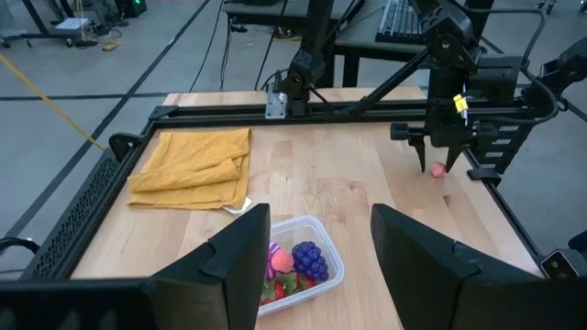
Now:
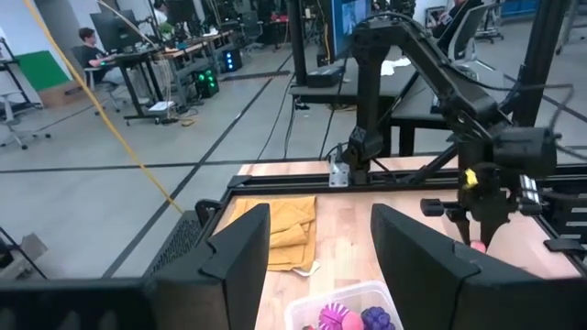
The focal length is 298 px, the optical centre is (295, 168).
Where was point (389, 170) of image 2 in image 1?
[328, 102]
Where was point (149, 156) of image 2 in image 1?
[63, 86]
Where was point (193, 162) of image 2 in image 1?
[120, 94]
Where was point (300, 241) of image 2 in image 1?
[231, 177]
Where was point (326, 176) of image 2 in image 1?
[263, 107]
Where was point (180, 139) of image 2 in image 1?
[101, 67]
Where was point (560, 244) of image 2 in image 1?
[481, 173]
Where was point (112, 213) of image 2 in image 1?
[21, 152]
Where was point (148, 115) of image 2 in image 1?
[55, 35]
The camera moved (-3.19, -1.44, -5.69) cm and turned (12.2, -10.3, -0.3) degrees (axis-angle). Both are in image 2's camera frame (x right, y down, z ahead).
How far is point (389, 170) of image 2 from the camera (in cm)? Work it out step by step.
Match in image 1: (328, 102)
Lens distortion: small
Without the rotation = (328, 102) rotated by (-12.2, 10.3, 0.3) degrees = (383, 166)
Shift in x = 383 - 389 = -6 px, too small to triangulate
Depth ≈ 84.1 cm
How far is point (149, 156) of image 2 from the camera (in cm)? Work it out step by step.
Match in image 1: (63, 86)
Lens distortion: small
Without the rotation = (63, 86) rotated by (-12.2, 10.3, 0.3) degrees = (145, 156)
Shift in x = 145 - 149 = -4 px, too small to triangulate
Depth ≈ 340.8 cm
